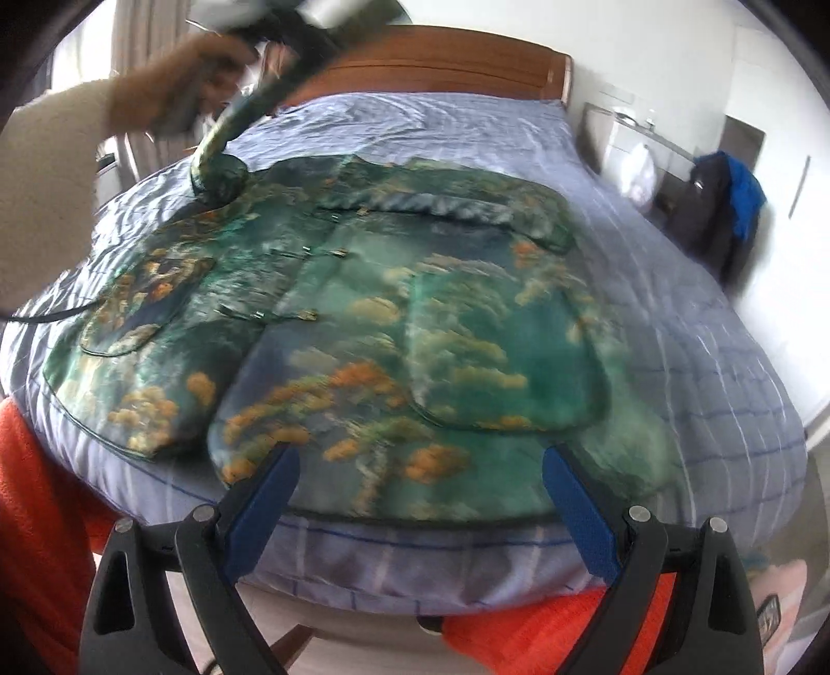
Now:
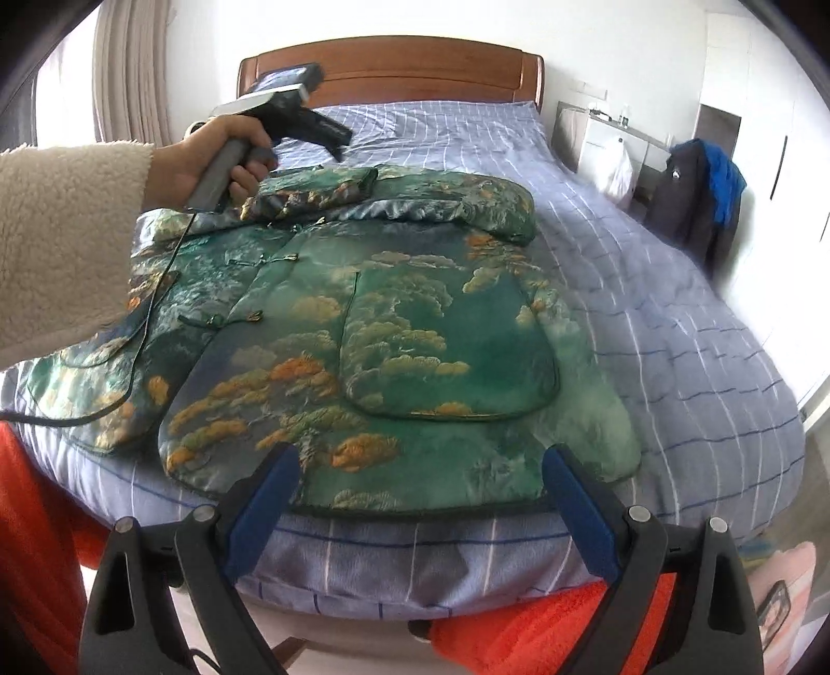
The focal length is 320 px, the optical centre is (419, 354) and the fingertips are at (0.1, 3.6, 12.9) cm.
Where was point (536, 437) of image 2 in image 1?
[588, 451]
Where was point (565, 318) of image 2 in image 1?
[610, 336]
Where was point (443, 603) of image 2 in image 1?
[484, 600]
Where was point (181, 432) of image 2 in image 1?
[238, 440]
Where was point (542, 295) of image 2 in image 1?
[591, 311]
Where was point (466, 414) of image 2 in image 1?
[527, 427]
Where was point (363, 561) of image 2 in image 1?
[420, 563]
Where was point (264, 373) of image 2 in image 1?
[325, 378]
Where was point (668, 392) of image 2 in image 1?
[692, 410]
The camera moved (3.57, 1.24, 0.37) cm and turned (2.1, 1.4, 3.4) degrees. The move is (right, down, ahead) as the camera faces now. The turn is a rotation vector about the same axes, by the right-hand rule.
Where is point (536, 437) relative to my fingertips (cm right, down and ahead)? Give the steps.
In image 1: (588, 451)
Lens distortion: too large to triangulate
Estimated depth: about 16.3 cm
Right of the camera: about 6.4 cm
Down from the camera: about 4.5 cm
From the fingertips = (right, down, depth) - fingertips = (6.4, 4.5, 16.3) - (0.1, 3.6, 12.9) = (6.3, 0.9, 3.4) cm
Between the fingers? no
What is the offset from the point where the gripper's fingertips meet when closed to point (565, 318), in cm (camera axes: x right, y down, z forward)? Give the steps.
In image 1: (610, 336)
Lens distortion: too large to triangulate
Estimated depth: about 22.1 cm
Right of the camera: about 10.9 cm
Down from the camera: about -2.7 cm
From the fingertips = (right, down, depth) - fingertips = (10.9, -2.7, 22.1) - (0.1, 3.6, 12.9) = (10.8, -6.3, 9.2) cm
Between the fingers? no
